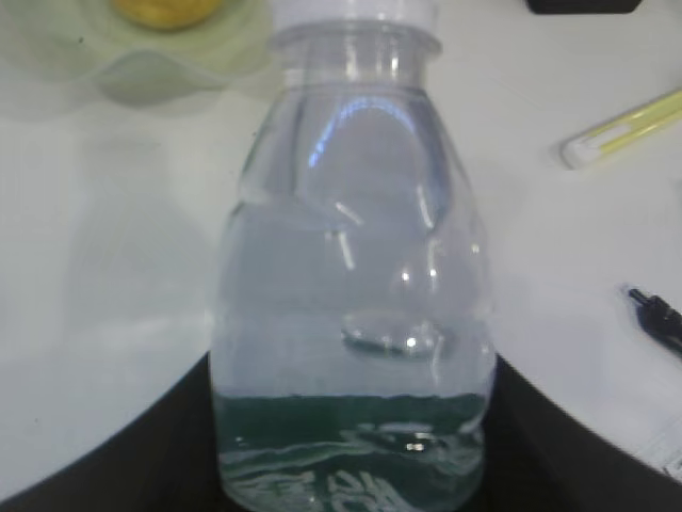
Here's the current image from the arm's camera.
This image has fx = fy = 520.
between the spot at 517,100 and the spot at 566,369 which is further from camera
spot at 517,100

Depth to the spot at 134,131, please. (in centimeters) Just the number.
24.7

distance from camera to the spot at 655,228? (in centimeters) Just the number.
26.8

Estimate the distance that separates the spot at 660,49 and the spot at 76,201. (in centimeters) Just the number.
34.0

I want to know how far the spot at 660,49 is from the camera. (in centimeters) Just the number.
32.4

